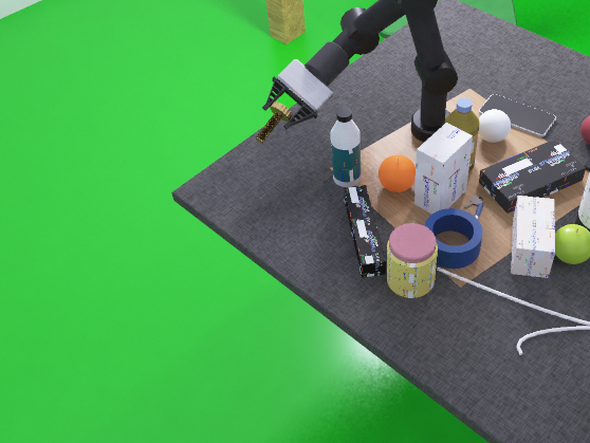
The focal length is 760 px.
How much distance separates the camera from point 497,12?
2.41m

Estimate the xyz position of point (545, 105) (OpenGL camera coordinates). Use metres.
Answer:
(0.561, 0.261, -1.675)

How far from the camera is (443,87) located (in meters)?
1.51

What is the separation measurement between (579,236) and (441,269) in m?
0.25

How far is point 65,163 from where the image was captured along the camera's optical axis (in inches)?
109.74

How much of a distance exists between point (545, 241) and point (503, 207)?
0.17 metres

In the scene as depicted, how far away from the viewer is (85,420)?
210.2cm

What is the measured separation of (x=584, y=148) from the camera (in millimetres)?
1577

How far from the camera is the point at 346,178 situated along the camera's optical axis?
1.54 meters

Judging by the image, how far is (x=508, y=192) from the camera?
146.4cm

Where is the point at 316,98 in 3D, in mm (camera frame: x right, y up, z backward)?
(45, 253, -1549)

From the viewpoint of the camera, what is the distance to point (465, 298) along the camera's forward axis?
1.36 metres

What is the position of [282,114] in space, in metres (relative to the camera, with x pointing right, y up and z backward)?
(-0.025, 0.219, -1.542)

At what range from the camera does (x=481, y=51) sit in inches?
71.67
